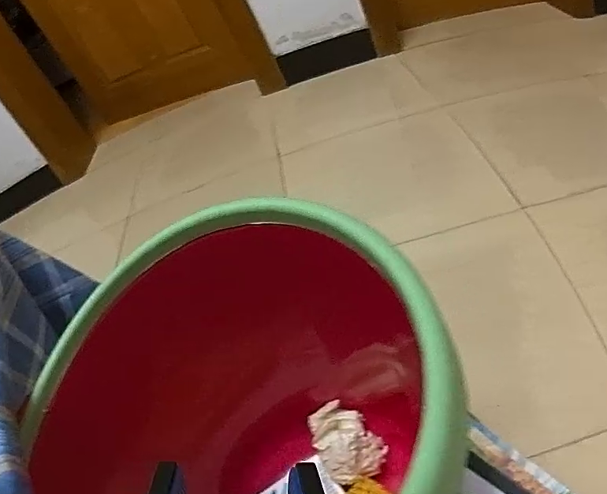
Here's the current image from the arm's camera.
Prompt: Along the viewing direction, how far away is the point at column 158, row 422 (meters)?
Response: 0.327

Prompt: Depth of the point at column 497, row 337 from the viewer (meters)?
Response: 0.763

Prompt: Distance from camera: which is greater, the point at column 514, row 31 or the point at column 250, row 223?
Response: point at column 514, row 31

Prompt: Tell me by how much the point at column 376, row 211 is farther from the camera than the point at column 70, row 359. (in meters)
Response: 0.817

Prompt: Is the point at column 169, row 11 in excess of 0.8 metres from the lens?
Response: Yes.

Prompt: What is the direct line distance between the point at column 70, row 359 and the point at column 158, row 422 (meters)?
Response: 0.091

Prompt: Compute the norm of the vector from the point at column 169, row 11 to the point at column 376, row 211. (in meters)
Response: 1.276

